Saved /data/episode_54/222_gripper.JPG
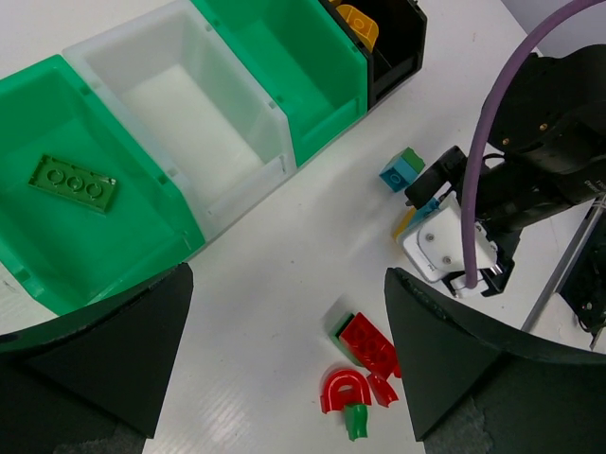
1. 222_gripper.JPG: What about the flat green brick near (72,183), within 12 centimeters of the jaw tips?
No
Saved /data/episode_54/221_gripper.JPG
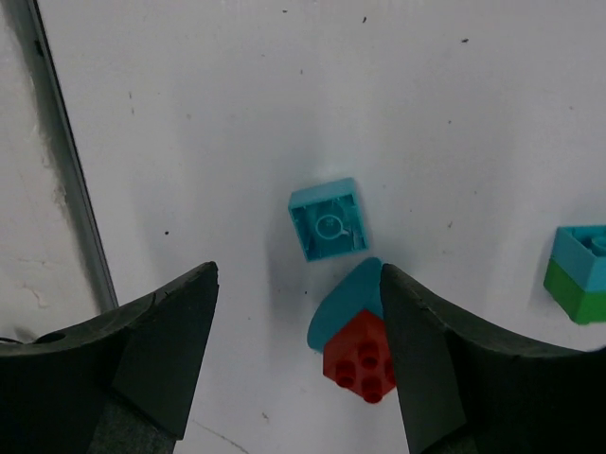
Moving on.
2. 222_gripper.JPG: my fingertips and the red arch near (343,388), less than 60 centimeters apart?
Yes
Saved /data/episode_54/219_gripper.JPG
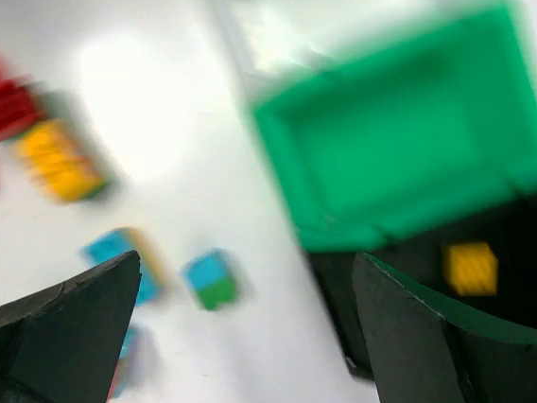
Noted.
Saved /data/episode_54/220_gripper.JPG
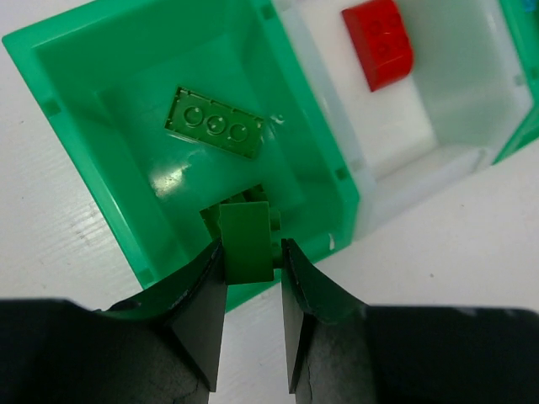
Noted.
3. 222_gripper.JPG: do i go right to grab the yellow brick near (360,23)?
Yes
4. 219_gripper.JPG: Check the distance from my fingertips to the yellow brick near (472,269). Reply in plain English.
The yellow brick near (472,269) is located 25 centimeters from the end effector's fingertips.
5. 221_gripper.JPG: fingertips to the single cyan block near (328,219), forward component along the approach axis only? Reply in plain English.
Only counting the approach direction, the single cyan block near (328,219) is forward of the fingertip plane by 3 centimeters.
